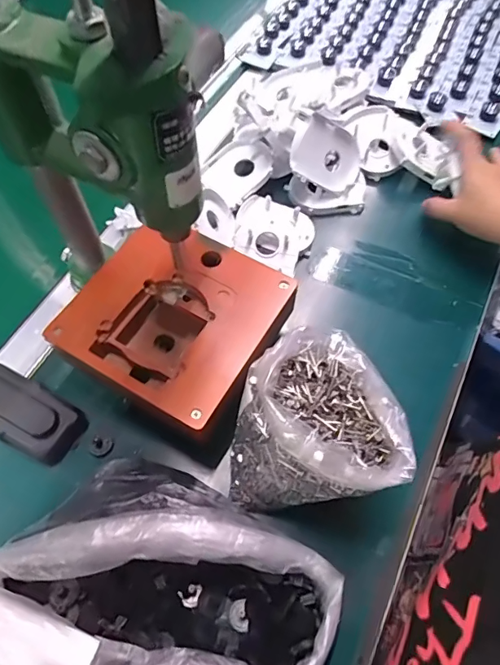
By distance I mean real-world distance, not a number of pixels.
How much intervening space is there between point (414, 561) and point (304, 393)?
0.15 metres

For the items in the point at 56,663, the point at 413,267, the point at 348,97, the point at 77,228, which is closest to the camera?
the point at 56,663

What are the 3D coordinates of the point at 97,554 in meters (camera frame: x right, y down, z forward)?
(-0.098, 0.142, 0.297)

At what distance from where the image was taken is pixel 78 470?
38.8 cm

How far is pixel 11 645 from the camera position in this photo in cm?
26.4

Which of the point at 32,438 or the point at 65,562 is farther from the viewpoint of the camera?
the point at 32,438

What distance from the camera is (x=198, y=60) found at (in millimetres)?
271

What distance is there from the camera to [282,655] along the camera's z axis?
1.021 ft

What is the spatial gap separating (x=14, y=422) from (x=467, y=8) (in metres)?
0.77

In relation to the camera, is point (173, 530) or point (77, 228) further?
point (77, 228)

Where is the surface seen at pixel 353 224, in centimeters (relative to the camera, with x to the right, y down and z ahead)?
(11.3, -11.8, 50.8)

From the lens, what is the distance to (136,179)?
25.4 cm

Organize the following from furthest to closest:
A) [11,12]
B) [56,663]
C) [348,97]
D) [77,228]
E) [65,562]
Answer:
[348,97] > [77,228] > [65,562] > [56,663] > [11,12]

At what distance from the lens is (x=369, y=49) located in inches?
24.09

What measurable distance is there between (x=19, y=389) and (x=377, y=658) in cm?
34.2

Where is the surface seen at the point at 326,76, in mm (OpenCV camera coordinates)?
(93, -309, 559)

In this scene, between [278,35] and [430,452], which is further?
[278,35]

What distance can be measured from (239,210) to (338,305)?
146 millimetres

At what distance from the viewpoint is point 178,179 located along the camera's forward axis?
255mm

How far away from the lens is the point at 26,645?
0.27m

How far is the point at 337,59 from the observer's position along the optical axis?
0.63 m

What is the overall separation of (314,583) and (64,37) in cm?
35.9

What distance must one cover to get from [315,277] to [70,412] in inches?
10.41
